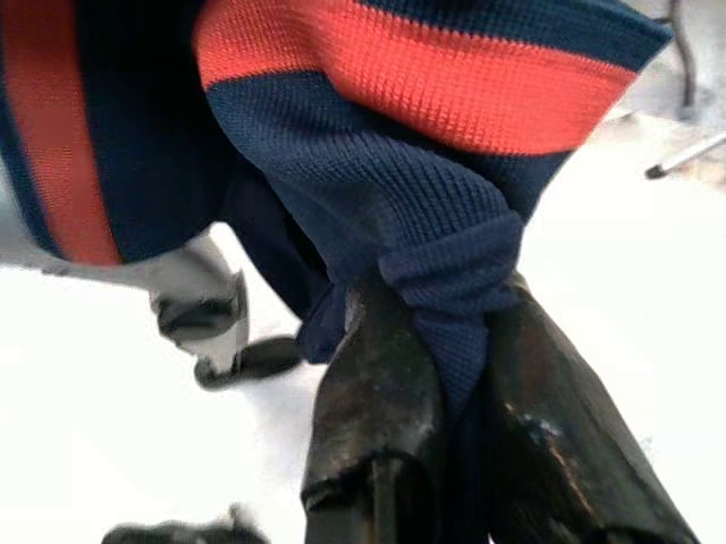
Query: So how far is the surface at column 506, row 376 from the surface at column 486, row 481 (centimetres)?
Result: 1.4
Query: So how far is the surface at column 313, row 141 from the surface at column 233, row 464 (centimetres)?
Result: 77.9
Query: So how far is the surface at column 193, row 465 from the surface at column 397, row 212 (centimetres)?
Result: 80.1
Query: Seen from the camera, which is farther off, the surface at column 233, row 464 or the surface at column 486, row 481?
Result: surface at column 233, row 464
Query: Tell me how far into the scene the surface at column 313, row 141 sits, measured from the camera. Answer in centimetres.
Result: 6.7
